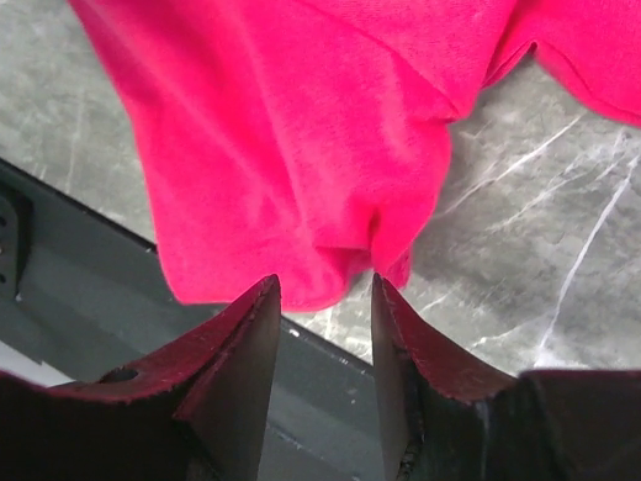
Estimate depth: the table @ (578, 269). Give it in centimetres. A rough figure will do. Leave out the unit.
17

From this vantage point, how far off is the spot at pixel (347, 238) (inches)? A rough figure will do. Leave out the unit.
6

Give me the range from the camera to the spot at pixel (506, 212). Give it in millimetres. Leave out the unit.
172

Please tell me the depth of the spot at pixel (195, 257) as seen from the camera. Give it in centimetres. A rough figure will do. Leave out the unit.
21

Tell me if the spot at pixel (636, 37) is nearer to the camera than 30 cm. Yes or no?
Yes

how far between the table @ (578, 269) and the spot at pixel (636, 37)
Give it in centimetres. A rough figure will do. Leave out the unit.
8

